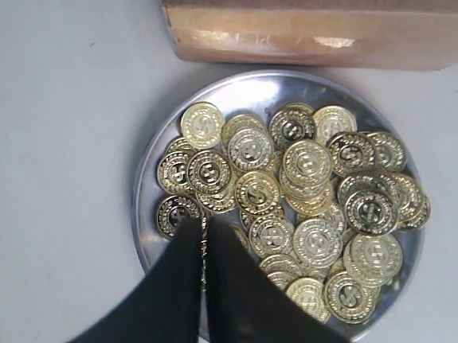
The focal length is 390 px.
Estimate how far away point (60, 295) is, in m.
0.299
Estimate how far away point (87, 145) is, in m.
0.306
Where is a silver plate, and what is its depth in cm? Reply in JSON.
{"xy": [256, 91], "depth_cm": 29.7}
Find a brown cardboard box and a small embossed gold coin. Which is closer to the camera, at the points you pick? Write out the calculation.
Brown cardboard box: at (384, 14), depth ~ 19.5 cm
Small embossed gold coin: at (201, 122), depth ~ 29.3 cm
Compare the depths: 19.5 < 29.3
Answer: brown cardboard box
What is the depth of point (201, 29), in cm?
22.4
